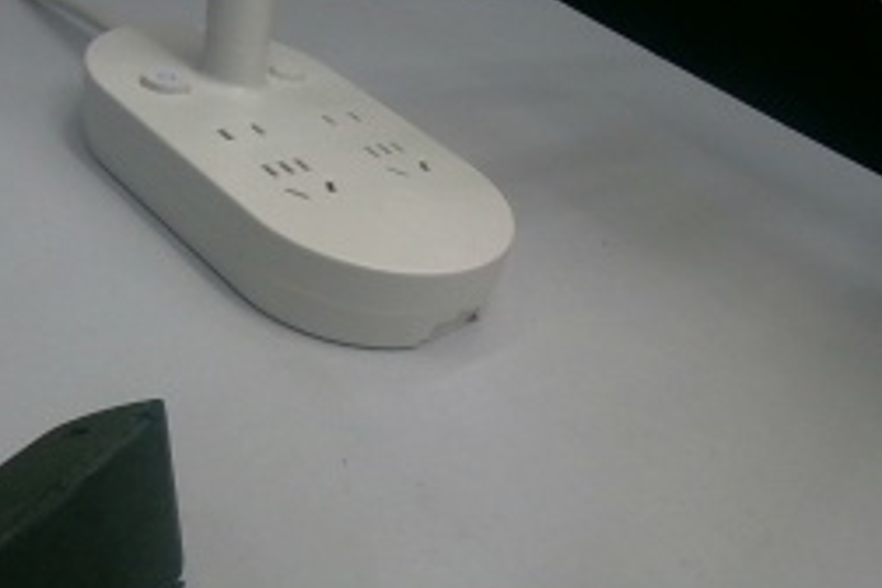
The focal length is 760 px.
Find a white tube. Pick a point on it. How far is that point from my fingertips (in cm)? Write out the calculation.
Where the fingertips would meet: at (541, 425), depth ≈ 11.4 cm
White tube: at (246, 50), depth ≈ 26.9 cm
Ahead = object depth − fingertip depth = 26.9 − 11.4 = 15.5 cm
Right of the fingertips ≈ -9.1 cm
Down from the fingertips ≈ -12.3 cm
Distance = √(ahead² + right² + down²) = √(15.5² + (-9.1)² + (-12.3)²) = 21.8 cm
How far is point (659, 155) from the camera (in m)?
0.441
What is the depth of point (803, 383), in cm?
30.0
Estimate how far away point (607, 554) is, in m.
0.204
